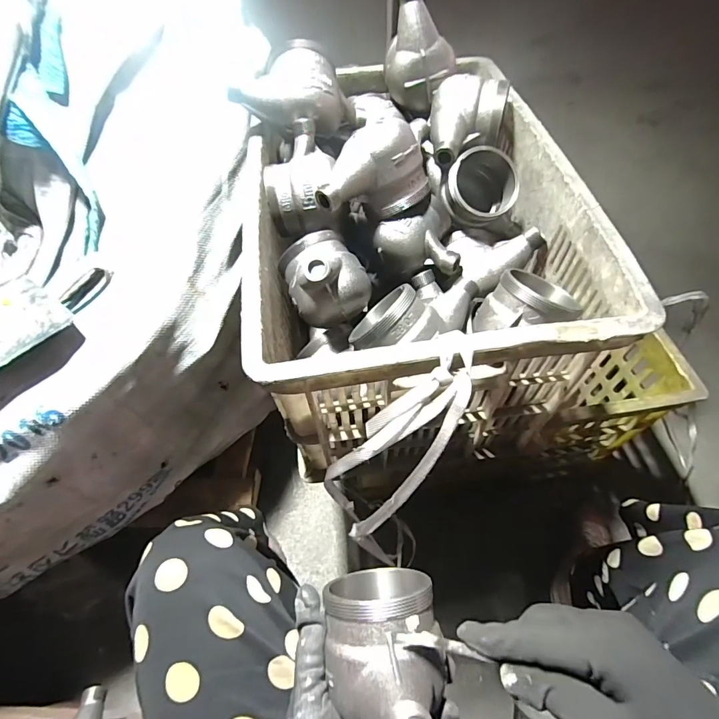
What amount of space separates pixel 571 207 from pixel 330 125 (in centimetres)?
27.8

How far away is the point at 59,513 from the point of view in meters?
0.481

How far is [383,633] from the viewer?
25.7cm

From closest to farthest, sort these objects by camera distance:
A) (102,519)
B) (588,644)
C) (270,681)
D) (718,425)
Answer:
(588,644), (270,681), (102,519), (718,425)

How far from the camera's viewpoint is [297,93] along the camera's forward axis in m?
0.439

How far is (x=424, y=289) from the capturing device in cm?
46.3

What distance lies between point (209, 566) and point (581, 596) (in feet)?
1.747

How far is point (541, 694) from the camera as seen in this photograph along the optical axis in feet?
0.758

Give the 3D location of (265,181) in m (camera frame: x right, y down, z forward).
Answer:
(-0.100, -0.188, 0.434)

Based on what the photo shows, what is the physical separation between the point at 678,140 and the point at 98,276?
2229mm

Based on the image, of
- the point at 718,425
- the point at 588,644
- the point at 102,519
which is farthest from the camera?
the point at 718,425

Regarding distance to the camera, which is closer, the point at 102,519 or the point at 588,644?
the point at 588,644

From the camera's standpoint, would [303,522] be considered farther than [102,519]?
Yes

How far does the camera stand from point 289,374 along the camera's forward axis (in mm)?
296

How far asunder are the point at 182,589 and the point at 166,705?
0.248 feet

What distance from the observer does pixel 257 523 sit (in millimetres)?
606

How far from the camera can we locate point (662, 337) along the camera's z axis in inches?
24.40

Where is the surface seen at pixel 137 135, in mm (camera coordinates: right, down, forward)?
(-298, -302, 551)

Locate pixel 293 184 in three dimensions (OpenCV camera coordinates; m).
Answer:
(-0.070, -0.185, 0.434)

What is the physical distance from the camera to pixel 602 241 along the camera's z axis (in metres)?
0.363

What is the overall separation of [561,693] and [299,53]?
59.2 centimetres

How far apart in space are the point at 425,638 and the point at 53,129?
0.627 metres

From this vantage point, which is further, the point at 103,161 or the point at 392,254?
the point at 103,161
